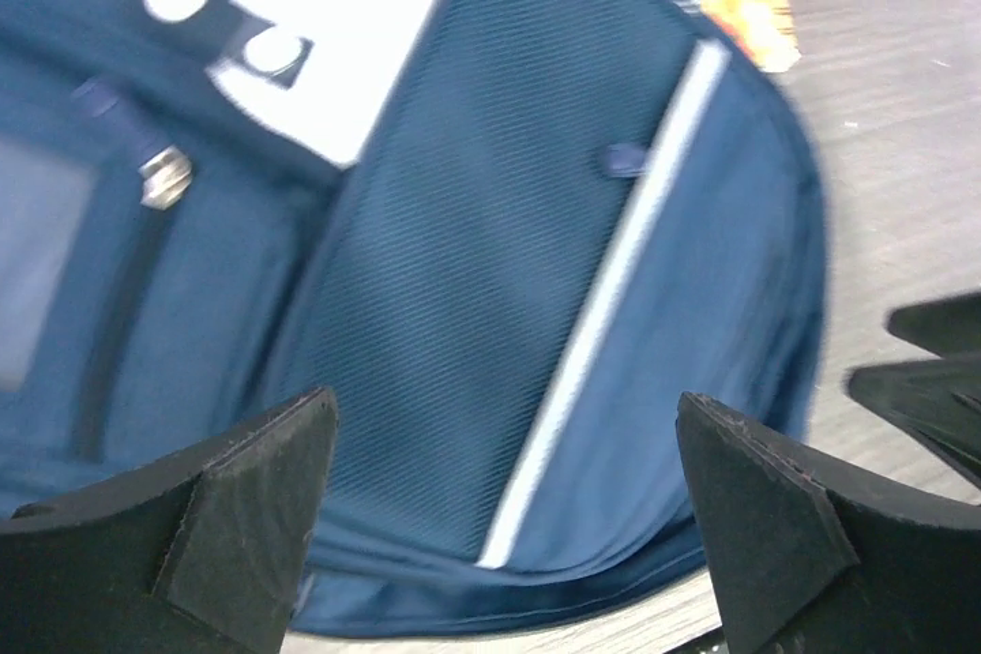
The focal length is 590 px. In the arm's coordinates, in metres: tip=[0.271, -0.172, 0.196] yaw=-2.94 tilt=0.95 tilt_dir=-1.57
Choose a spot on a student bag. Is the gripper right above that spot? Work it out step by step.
Student bag: pixel (481, 341)
Going straight down, the gripper lands at: (450, 387)
Gap right in the image ≈ 0.012 m
Gap up in the image ≈ 0.017 m
Image right, in the arm's axes = (cos(yaw), sin(yaw)) = (cos(-2.94), sin(-2.94)) = (-0.980, -0.200)
Image up, in the arm's axes = (-sin(yaw), cos(yaw)) = (0.200, -0.980)
Move = gap right · image right + gap up · image up = 0.012 · (-0.980, -0.200) + 0.017 · (0.200, -0.980) = (-0.008, -0.019) m
Target = tip + move = (0.271, -0.172) + (-0.008, -0.019) = (0.263, -0.191) m
Distance to move = √((-0.008)² + (-0.019)²) = 0.021 m
Lined up (within 0.02 m)? 0.021 ≥ 0.02, so no
